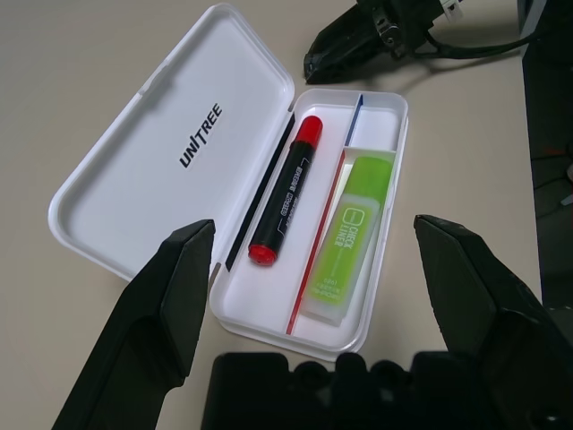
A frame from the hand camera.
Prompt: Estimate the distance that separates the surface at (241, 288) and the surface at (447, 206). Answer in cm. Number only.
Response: 14.0

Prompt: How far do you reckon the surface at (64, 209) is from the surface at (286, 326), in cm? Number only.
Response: 12.5

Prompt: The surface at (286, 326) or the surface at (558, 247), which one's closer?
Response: surface at (286, 326)

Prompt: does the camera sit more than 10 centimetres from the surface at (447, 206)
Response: yes

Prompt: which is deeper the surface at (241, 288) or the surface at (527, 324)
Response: surface at (241, 288)

